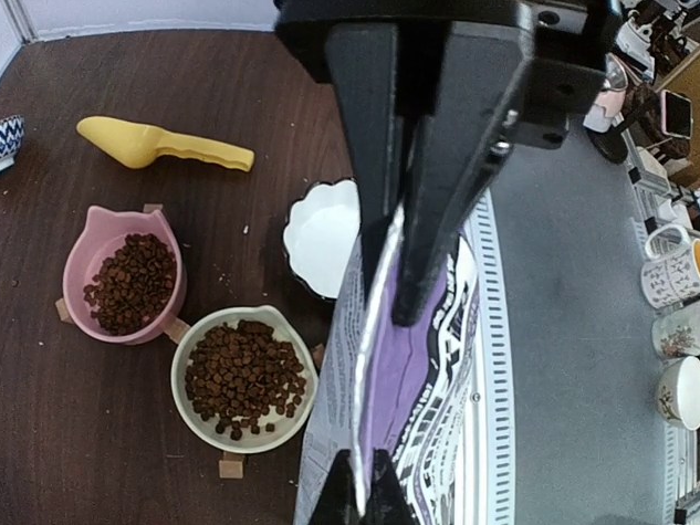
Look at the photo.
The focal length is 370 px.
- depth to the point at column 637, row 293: 48.8 centimeters
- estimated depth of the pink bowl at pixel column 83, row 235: 30.6 centimeters
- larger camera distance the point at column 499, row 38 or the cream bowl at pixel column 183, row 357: The cream bowl at pixel column 183, row 357
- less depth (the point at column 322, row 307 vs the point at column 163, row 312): The point at column 163, row 312
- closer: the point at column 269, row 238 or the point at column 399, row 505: The point at column 399, row 505
